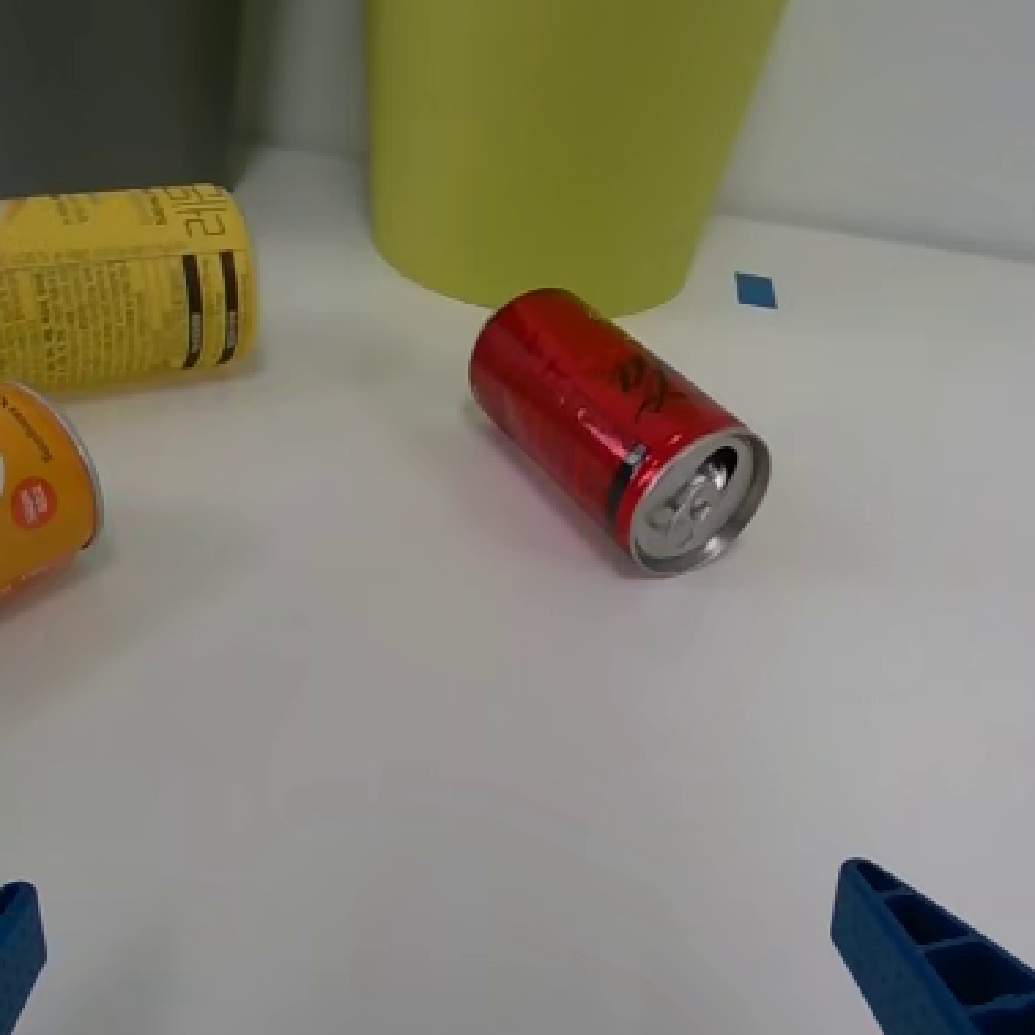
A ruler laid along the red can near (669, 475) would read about 11 centimeters.
